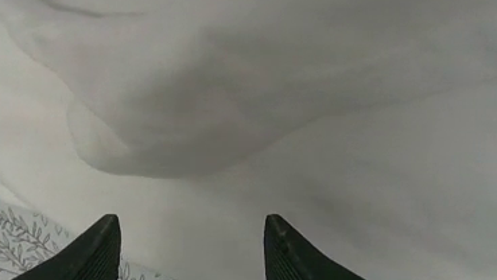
With a tolerance of 2 cm, is the gripper pointed at the wrinkled bump at (170, 112)?
yep

How far in front of the tool tip does the wrinkled bump at (170, 112) sit along the tool axis, ignoring sideways offset?
I'd say 5.0 cm.

